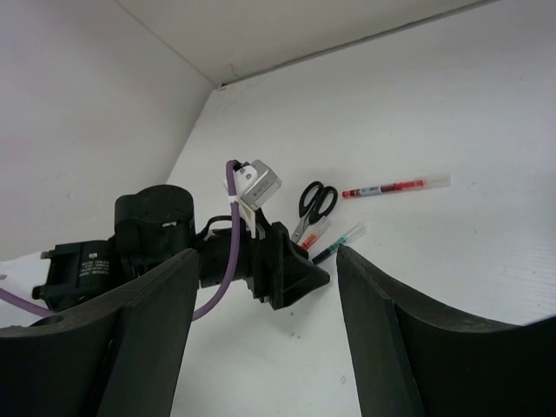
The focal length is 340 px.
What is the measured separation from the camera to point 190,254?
136 mm

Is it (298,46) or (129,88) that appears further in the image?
(129,88)

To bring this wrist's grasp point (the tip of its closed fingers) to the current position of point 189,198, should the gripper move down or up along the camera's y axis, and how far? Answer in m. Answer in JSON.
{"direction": "up", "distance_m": 0.031}

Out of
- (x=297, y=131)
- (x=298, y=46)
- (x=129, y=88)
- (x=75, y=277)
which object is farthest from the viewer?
(x=129, y=88)

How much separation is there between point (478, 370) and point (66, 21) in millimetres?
951

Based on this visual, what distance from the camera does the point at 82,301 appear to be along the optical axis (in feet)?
0.93

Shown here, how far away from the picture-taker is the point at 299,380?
40.5 centimetres

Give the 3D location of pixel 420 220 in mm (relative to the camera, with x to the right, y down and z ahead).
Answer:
(164, 11, 399)

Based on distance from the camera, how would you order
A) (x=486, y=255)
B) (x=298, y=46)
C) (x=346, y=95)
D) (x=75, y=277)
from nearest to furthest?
1. (x=75, y=277)
2. (x=486, y=255)
3. (x=346, y=95)
4. (x=298, y=46)

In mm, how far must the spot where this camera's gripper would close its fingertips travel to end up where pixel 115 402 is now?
84

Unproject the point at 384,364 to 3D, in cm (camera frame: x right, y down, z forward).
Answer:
(2.6, 3.7, 8.3)

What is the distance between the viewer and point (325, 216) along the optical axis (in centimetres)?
48.9

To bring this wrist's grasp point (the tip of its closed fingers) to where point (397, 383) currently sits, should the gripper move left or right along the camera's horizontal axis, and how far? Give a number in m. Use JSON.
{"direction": "right", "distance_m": 0.031}

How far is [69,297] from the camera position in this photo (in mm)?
281

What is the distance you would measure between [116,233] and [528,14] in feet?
1.78

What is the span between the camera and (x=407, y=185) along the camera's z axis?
1.390 feet

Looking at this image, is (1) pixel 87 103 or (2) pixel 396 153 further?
(1) pixel 87 103

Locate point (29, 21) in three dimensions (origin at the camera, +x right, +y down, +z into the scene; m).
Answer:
(-0.510, -0.387, 0.694)

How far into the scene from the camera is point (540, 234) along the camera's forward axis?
31.6cm

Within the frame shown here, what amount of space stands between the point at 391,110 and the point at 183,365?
504 mm

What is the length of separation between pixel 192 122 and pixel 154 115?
0.11 metres

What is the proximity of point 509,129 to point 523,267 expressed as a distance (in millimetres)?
159

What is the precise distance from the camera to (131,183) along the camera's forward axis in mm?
847

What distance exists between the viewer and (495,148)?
0.38 meters

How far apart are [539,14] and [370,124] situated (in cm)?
23.5

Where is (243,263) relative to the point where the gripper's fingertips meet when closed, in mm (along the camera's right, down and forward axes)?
(-33, 37, 215)

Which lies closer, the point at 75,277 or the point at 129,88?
the point at 75,277
